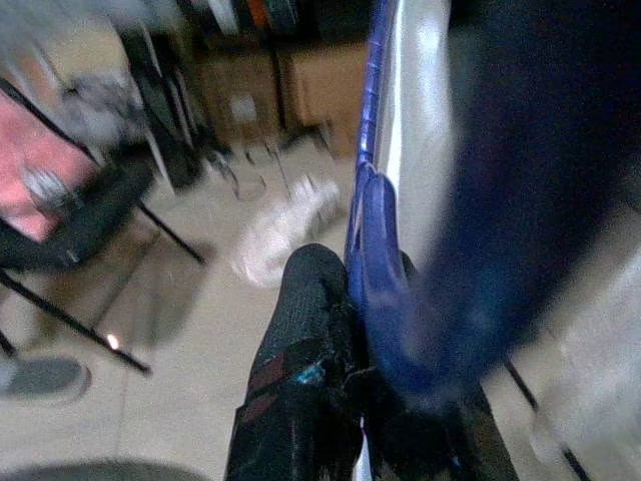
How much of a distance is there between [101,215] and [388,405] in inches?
37.37

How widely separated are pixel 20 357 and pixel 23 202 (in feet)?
1.753

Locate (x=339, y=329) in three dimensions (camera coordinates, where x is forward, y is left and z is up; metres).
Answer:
(0.068, -0.003, -0.016)

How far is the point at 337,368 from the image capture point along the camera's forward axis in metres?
0.062

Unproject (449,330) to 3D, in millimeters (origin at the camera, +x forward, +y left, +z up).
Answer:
(66, -22, -16)

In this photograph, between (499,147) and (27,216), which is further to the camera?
(27,216)

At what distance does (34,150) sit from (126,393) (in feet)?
1.971

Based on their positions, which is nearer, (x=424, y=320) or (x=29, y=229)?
(x=424, y=320)

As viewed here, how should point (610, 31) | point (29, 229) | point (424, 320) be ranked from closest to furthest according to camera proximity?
point (610, 31) → point (424, 320) → point (29, 229)

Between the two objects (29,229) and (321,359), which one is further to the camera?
(29,229)

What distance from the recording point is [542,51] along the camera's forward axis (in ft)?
0.200

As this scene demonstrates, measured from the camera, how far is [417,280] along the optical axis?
0.075 metres

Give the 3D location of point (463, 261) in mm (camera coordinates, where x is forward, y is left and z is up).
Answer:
(68, -24, -4)

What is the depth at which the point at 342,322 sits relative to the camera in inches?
2.77

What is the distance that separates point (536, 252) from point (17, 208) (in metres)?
1.013

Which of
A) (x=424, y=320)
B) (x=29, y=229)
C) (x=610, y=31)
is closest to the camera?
(x=610, y=31)

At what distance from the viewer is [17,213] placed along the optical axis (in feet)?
2.709

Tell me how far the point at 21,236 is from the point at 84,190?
0.535 ft

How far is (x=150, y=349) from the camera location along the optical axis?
3.493 feet

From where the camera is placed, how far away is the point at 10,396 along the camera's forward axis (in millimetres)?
1009

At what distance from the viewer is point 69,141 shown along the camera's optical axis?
3.135ft

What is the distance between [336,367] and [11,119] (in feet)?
3.477

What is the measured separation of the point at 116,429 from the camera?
2.992 feet
